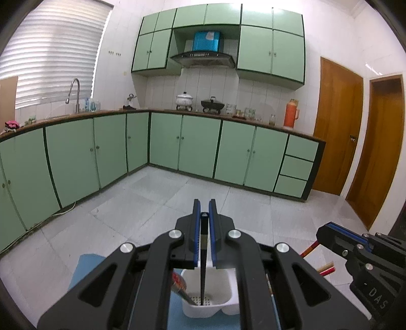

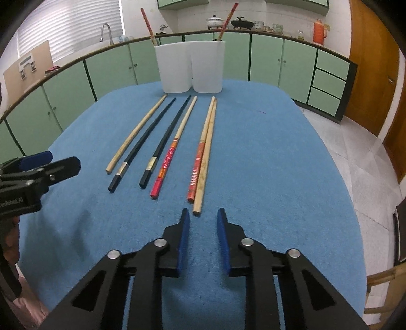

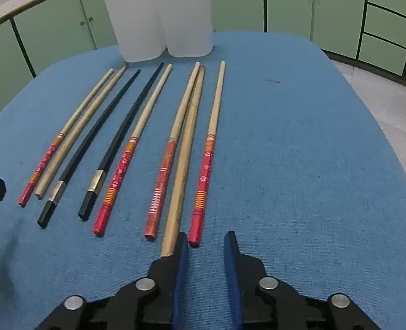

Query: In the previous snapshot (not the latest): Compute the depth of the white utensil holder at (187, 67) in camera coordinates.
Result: 0.28 m
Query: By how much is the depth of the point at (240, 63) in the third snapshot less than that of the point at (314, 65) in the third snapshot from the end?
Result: 1.14 m
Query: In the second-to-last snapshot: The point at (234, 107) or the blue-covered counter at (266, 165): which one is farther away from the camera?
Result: The point at (234, 107)
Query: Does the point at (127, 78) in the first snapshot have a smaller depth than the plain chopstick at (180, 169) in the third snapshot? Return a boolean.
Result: False
